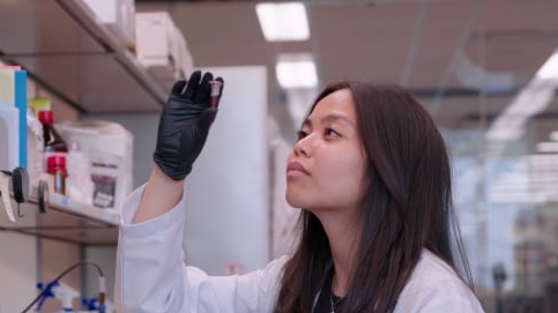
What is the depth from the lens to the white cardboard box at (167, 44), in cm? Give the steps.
Edge pixels: (140, 11), (176, 80)
Real span across the view ~ 24.0 cm
Apparent span = sqrt((176 - 140)**2 + (80 - 11)**2) = 78 px
Focal length ~ 1020 px
Depth = focal length * real span / apparent span = 1020 * 24.0 / 78 = 313.8 cm
